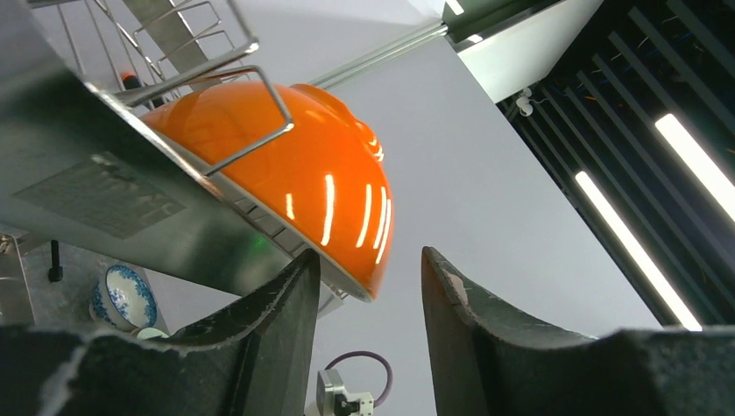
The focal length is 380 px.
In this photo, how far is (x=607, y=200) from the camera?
2.422m

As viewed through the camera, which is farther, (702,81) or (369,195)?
(702,81)

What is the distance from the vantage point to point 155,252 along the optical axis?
0.323 feet

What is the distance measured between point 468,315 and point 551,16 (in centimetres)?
198.5

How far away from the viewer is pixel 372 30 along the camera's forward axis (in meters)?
0.914

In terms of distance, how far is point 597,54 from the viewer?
2.033m

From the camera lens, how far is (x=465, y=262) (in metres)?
0.841

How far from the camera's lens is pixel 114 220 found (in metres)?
0.080

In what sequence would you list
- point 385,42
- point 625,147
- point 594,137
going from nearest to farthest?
point 385,42 → point 625,147 → point 594,137

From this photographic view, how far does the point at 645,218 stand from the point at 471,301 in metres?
2.730

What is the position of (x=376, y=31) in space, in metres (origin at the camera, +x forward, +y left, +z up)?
(0.923, -0.021, 0.430)

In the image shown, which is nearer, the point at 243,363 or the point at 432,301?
the point at 243,363

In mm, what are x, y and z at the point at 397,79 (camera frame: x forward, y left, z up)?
(975, -77, 332)

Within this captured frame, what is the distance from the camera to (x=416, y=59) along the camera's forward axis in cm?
99.3

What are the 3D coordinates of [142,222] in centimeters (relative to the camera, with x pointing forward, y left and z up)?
(8.5, 5.1, -0.3)

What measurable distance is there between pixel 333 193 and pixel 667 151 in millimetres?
2483

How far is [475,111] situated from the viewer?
954 millimetres

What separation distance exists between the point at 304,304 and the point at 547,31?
2.081 metres

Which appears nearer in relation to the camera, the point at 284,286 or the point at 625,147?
the point at 284,286

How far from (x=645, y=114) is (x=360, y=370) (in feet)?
6.547

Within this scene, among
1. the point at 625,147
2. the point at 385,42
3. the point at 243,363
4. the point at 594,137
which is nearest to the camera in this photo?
the point at 243,363

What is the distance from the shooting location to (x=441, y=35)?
1.008 metres

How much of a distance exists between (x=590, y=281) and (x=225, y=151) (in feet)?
2.998
